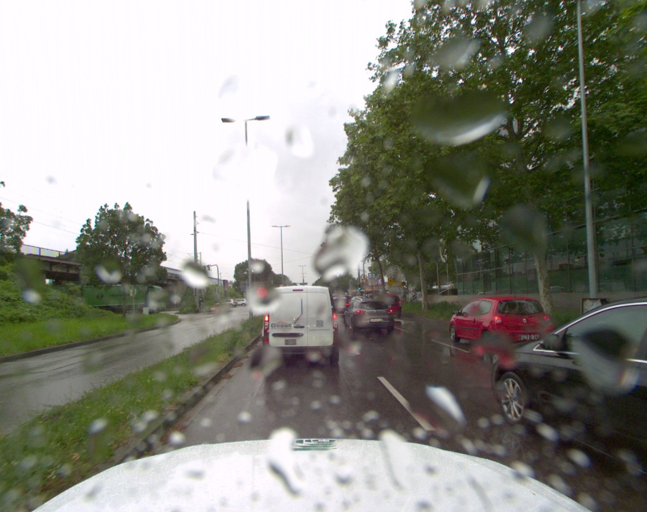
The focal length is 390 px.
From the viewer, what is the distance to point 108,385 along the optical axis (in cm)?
605

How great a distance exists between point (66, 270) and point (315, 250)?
4692 cm

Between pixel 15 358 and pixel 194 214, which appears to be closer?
pixel 15 358

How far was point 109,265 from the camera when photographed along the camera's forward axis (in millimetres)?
30892

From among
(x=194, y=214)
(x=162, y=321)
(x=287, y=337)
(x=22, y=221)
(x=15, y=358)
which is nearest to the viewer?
(x=287, y=337)

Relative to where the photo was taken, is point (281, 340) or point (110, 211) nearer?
point (281, 340)

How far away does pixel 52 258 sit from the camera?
41658 millimetres

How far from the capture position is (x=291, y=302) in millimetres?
8356

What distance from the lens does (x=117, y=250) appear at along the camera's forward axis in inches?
1098

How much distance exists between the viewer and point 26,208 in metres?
15.8

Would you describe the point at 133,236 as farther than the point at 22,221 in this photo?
Yes

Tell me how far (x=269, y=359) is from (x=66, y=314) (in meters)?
24.2

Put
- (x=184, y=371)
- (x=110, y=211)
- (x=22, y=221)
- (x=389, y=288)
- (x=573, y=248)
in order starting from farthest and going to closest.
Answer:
(x=389, y=288), (x=573, y=248), (x=110, y=211), (x=22, y=221), (x=184, y=371)

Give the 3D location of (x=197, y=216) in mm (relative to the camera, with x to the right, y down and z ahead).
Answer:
(-16706, -4978, 50376)

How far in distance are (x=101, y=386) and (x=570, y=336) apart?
6.47 meters

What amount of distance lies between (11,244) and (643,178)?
25811mm

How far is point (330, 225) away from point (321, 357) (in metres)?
39.0

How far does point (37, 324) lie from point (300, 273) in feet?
68.7

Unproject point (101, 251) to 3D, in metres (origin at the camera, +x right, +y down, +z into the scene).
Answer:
(-16.75, -0.29, 28.22)

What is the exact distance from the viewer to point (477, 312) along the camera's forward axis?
37.0ft

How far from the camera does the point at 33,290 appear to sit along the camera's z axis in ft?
90.6

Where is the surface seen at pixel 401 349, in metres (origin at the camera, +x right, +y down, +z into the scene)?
(7.85, 9.70, 40.55)

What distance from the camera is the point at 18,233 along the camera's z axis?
1561cm
